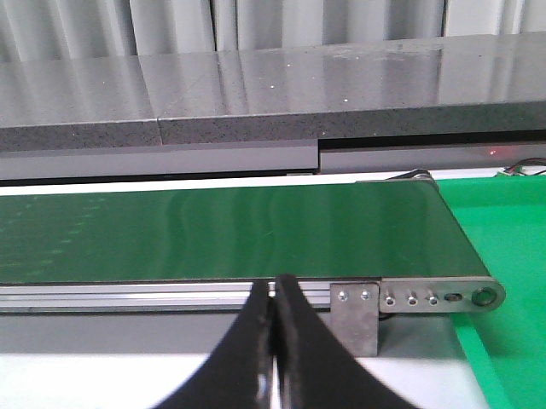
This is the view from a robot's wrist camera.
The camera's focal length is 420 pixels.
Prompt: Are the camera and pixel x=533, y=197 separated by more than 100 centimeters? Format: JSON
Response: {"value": false}

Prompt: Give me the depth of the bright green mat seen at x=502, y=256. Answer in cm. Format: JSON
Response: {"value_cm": 41.1}

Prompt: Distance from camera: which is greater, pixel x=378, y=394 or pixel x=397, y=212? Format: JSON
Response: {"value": "pixel x=397, y=212"}

